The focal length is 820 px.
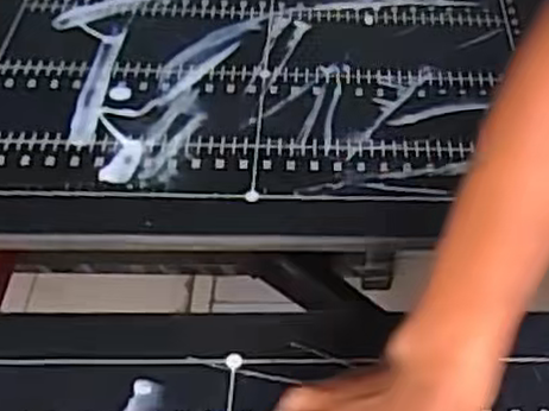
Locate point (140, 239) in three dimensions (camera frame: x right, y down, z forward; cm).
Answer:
(-10.4, 2.6, 67.5)

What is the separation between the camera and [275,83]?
0.798m

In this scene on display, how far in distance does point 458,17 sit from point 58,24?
0.418 meters

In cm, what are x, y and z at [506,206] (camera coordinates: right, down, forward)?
(12.2, 0.1, 42.1)

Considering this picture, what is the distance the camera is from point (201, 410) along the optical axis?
1.839 ft

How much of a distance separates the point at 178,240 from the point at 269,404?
17.3cm

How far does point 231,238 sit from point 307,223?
62 mm

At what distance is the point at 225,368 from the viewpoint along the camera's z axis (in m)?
0.581

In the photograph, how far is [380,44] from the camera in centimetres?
83.6

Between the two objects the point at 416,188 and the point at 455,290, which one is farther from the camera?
the point at 416,188

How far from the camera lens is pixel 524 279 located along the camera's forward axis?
41.5cm

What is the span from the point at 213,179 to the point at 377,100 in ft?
0.594

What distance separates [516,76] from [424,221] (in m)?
0.255

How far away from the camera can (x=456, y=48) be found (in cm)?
83.0

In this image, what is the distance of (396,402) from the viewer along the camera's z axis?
0.394m

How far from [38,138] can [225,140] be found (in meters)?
0.162

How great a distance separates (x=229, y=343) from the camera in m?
0.594

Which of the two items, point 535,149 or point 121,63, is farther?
point 121,63

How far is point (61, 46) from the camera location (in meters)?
0.844

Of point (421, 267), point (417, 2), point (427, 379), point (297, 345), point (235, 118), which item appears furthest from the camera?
point (417, 2)

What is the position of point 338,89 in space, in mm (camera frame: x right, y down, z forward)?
(61, -112, 783)

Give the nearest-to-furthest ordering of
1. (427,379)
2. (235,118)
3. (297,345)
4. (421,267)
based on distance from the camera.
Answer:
(427,379) < (297,345) < (421,267) < (235,118)
